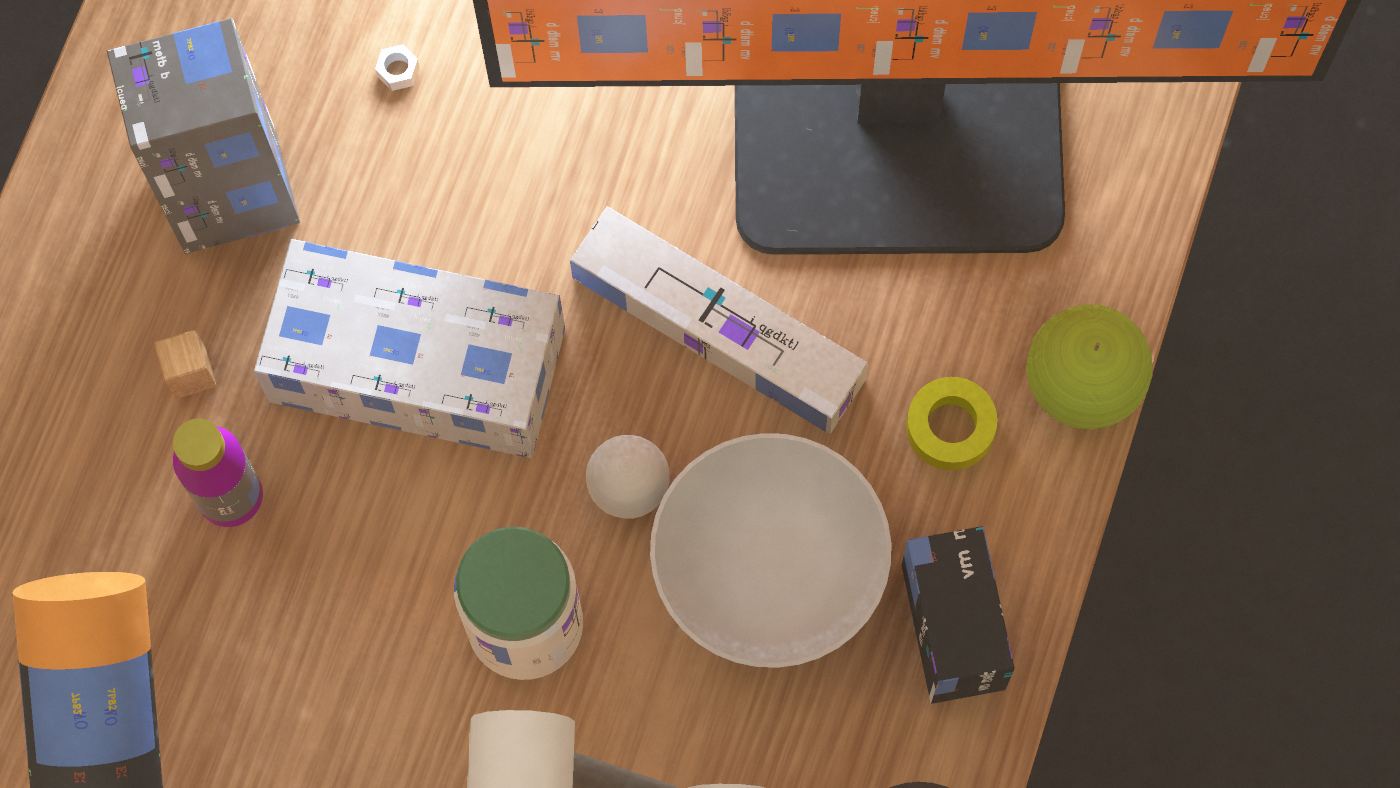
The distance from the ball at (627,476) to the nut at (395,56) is 35 cm.
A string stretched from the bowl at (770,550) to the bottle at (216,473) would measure 36 cm.
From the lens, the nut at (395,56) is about 205 cm away.
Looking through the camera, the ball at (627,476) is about 192 cm away.
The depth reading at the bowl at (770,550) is 195 cm.
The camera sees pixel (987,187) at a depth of 202 cm.
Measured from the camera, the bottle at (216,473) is 187 cm away.
